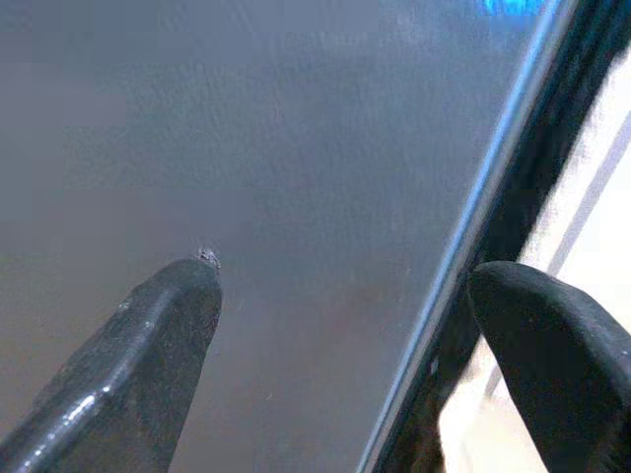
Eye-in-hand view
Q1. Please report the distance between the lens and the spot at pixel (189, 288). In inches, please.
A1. 3.2 in.

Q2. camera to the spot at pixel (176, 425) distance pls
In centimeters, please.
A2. 7.7 cm.

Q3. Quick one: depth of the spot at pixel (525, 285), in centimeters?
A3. 8.0 cm.

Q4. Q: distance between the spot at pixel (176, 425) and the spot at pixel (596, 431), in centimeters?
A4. 7.2 cm.

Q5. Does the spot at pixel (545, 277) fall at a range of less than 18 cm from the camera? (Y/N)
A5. Y.

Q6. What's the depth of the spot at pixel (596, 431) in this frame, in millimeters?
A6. 61 mm.

